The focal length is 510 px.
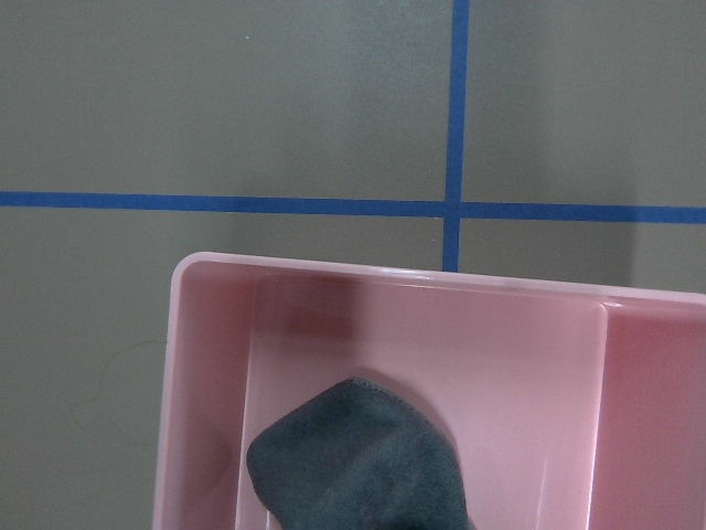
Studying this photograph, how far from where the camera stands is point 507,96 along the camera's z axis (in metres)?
0.321

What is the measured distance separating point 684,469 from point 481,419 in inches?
4.49

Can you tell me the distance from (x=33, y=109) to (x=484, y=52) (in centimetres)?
30.6

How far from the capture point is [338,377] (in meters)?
0.330

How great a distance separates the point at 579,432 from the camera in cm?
31.6

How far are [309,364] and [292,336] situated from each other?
0.022 m

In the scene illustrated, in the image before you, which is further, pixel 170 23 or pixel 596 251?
pixel 170 23

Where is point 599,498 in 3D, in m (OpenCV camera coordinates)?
(0.150, 0.144, 0.311)

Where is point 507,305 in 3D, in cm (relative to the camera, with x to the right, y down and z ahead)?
(9.6, 2.6, 32.0)

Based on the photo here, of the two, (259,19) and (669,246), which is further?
(259,19)

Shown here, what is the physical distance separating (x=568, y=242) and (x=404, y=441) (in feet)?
0.520

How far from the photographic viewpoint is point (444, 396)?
12.76 inches

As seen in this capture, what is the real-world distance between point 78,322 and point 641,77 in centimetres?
39.9

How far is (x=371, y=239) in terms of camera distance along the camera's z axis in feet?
1.084

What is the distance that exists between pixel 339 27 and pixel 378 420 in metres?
0.250

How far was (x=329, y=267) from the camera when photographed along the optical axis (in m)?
0.229

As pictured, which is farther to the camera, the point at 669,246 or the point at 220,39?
the point at 220,39

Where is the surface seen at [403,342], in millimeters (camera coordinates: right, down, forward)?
(31, 51, 326)

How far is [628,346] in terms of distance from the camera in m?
0.292

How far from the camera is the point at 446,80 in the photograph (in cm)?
32.5

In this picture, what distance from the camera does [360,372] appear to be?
1.079ft
